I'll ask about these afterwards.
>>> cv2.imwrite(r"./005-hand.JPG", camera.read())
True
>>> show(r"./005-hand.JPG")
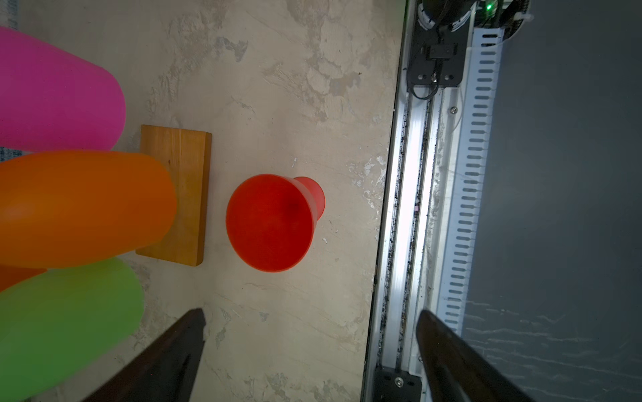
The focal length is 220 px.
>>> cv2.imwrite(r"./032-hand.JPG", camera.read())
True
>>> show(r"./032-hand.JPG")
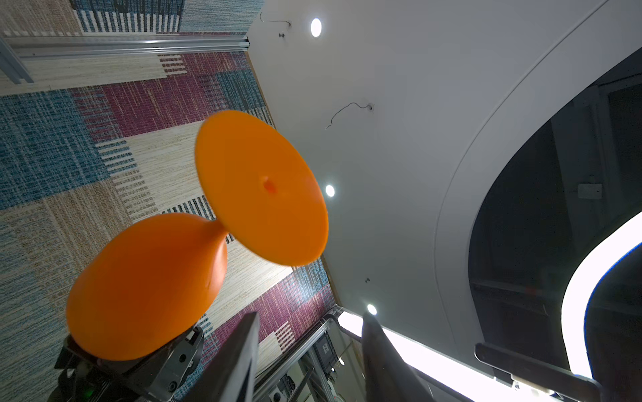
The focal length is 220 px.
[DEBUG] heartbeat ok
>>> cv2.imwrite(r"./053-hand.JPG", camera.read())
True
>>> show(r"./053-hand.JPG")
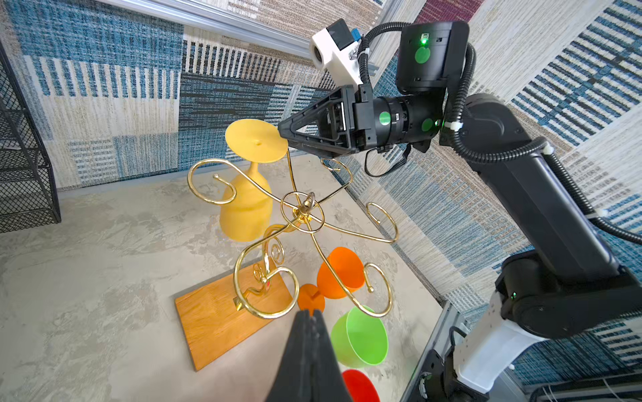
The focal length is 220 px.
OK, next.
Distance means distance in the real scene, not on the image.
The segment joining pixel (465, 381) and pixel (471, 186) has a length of 45.2 centimetres.
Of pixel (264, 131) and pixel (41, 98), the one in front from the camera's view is pixel (264, 131).
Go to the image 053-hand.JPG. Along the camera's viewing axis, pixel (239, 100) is 61.2 centimetres out.
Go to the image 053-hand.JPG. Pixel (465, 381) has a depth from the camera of 40.7 centimetres.
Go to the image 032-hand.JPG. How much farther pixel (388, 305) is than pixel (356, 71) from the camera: 73.0 centimetres.
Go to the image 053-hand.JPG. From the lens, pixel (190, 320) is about 40.7 centimetres away.
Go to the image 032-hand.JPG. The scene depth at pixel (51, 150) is 51.4 centimetres.
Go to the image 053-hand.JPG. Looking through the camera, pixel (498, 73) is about 55.1 centimetres away.
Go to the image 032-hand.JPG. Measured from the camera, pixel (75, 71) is 54.9 centimetres away.
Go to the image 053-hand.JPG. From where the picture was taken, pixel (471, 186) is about 64.4 centimetres away.
